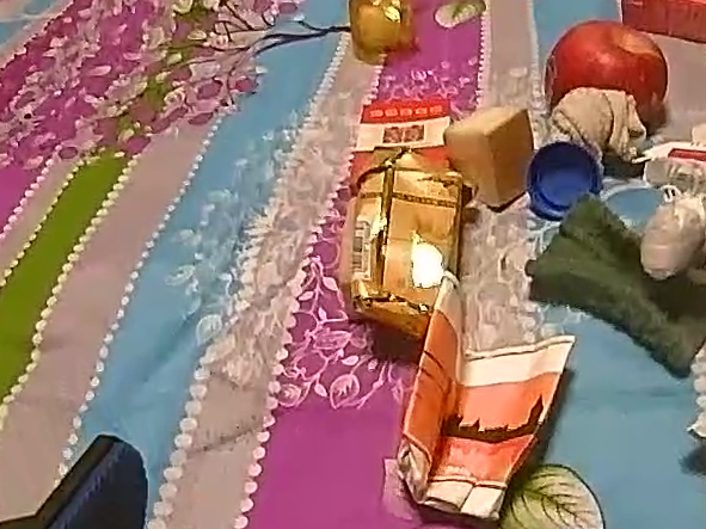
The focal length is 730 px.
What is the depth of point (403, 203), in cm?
34.4
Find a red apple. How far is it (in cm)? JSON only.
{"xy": [608, 61], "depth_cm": 42.6}
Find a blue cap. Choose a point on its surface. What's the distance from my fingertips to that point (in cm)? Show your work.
Where the fingertips would meet: pixel (452, 431), depth ≈ 13.1 cm
Blue cap: pixel (566, 177), depth ≈ 39.0 cm
Forward = object depth − fingertip depth = 39.0 − 13.1 = 25.9 cm
Right of the fingertips ≈ 6.1 cm
Down from the fingertips ≈ -6.9 cm
Straight-line distance = √(forward² + right² + down²) = √(25.9² + 6.1² + (-6.9)²) = 27.5 cm
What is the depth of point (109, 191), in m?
0.461
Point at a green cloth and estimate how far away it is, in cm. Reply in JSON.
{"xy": [620, 282], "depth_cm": 33.1}
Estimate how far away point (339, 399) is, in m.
0.323
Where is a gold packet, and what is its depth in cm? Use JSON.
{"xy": [405, 240], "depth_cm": 33.2}
